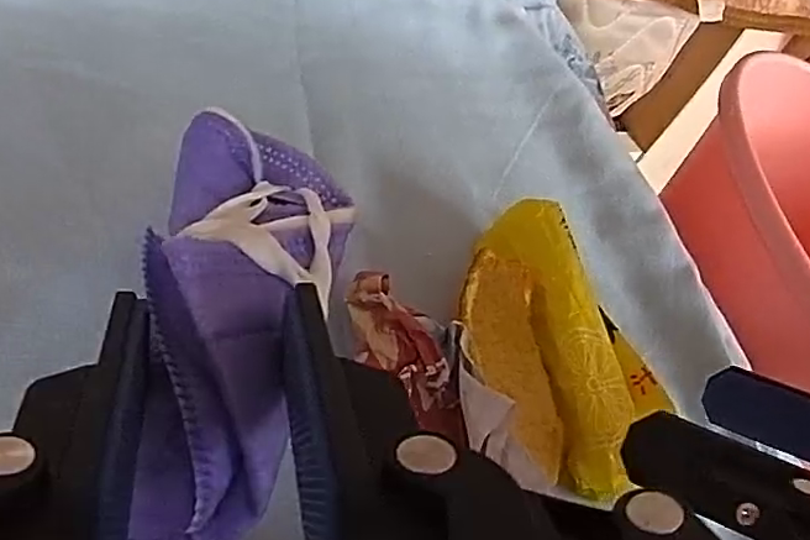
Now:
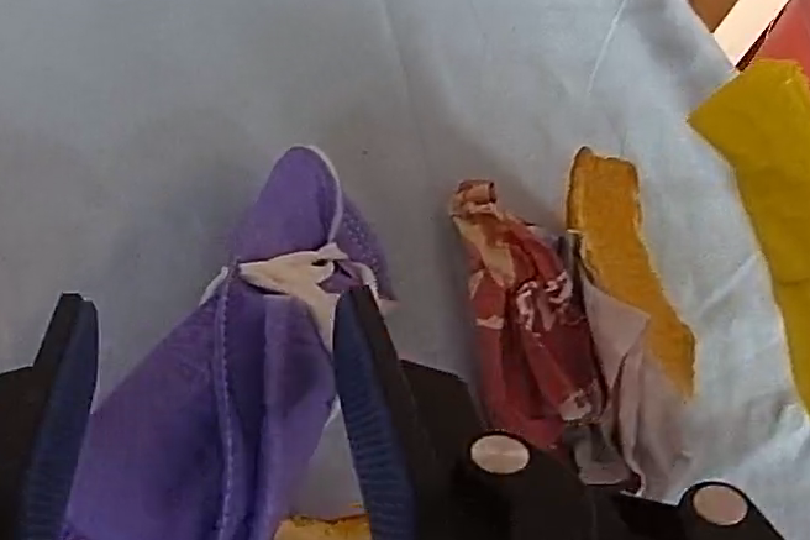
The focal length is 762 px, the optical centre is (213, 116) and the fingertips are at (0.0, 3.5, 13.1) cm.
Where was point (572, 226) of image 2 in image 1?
[457, 318]
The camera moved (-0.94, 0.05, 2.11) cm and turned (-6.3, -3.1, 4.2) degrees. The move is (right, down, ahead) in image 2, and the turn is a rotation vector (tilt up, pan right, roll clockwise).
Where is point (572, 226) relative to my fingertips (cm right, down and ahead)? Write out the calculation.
In image 1: (457, 318)
Lens distortion: too large to triangulate
Depth ≈ 17.5 cm
Right of the camera ≈ 9.0 cm
Down from the camera ≈ 2.8 cm
Offset = (right, down, depth) - fingertips = (9.0, 2.8, 17.5) - (0.0, 3.5, 13.1) = (9.0, -0.7, 4.4) cm
Between the fingers? no
